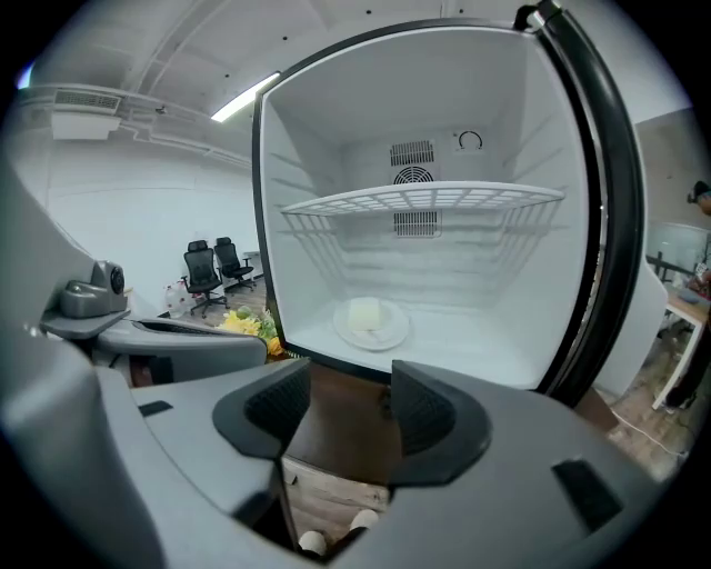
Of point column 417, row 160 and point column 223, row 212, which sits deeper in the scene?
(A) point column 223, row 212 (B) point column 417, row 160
A
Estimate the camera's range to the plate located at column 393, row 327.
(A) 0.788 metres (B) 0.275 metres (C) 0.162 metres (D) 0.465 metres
B
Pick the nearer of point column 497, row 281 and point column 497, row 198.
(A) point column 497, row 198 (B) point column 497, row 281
A
